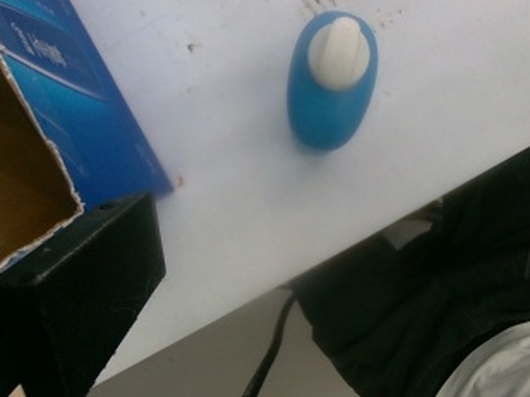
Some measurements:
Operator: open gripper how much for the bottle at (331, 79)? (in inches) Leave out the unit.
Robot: 1.9
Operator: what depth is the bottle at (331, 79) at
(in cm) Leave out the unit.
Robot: 19.8
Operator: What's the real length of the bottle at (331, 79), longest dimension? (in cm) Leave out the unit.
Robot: 8.2
